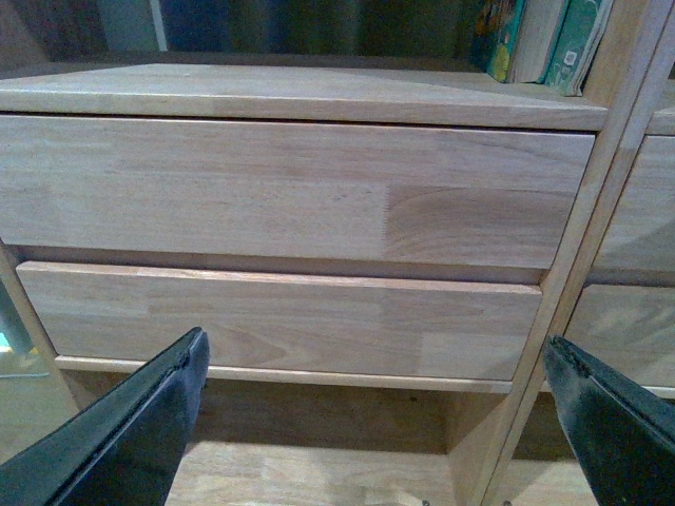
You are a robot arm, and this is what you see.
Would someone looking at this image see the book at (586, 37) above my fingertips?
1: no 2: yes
2
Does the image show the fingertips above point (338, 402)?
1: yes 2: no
1
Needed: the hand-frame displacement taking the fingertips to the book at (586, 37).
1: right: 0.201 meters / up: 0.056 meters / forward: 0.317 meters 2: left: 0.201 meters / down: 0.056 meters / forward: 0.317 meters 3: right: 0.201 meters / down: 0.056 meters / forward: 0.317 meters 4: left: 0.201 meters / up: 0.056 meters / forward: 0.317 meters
1
